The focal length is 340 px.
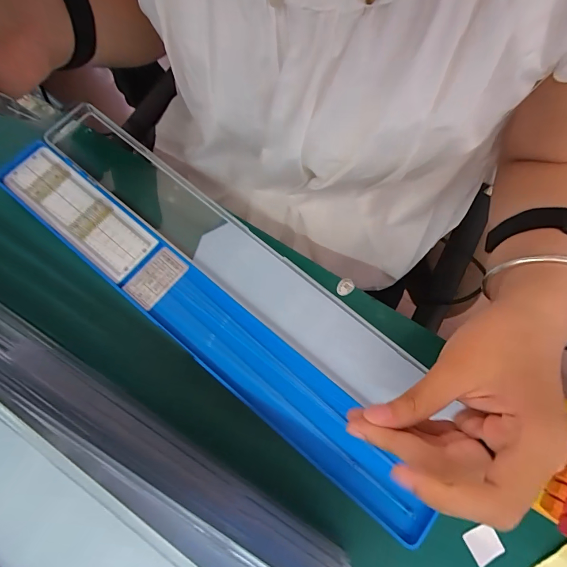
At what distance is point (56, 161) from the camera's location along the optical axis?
30.8 cm

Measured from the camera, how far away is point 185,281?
0.29 meters

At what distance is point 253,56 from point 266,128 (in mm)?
50

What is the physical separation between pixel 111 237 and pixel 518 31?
0.30 m

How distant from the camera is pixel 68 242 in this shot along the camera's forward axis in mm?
287

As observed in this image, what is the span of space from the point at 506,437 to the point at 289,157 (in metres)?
0.22

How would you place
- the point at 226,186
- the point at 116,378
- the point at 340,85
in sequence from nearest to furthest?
the point at 340,85
the point at 116,378
the point at 226,186

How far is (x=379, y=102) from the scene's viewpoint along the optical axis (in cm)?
19.7

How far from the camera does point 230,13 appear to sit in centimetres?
20.9

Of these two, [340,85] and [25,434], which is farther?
[340,85]

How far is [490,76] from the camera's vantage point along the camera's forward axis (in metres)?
0.18

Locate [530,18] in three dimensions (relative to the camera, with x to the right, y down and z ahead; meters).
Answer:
(0.114, -0.122, 0.159)

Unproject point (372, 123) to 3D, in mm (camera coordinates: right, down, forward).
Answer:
(54, -97, 208)

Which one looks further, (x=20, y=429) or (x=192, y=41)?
(x=192, y=41)

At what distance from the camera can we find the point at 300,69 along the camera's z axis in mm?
210

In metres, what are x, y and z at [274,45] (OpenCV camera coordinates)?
(-0.005, -0.146, 0.211)

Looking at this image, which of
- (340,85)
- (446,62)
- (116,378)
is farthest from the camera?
(116,378)

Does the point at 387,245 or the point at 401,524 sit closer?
the point at 401,524

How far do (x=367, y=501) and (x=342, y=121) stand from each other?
0.26 m

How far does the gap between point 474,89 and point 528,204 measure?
0.19 m

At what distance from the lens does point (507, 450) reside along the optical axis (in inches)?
6.11

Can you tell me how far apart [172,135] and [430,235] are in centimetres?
31.8

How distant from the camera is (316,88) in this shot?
8.32 inches
